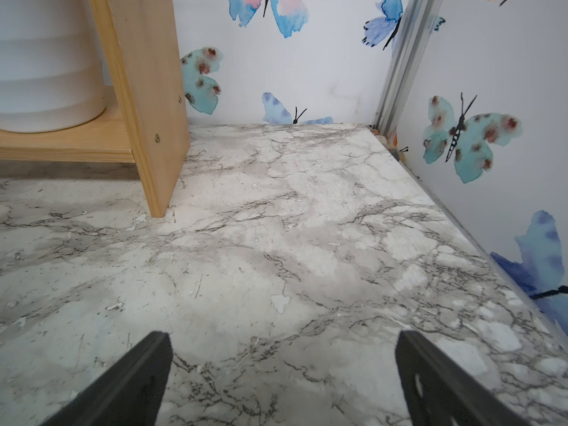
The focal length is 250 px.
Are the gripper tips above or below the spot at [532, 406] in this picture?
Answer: above
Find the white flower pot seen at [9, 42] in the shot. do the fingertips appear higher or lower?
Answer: lower
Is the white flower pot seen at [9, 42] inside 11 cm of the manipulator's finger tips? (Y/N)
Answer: N
